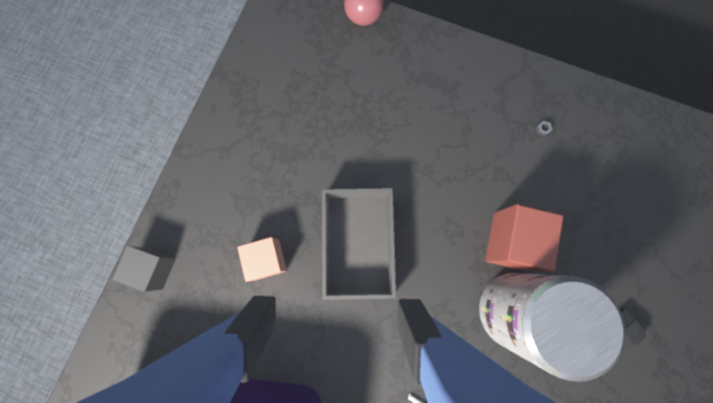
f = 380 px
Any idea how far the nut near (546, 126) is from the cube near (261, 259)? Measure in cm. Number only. 33.0
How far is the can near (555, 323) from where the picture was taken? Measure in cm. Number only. 27.2
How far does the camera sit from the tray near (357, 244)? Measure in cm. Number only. 38.9
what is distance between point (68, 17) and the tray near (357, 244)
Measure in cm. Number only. 142.1
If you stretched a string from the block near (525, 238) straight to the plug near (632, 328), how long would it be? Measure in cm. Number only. 15.1
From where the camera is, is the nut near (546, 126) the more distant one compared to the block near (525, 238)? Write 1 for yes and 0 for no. 1
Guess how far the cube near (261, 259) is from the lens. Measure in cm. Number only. 35.7
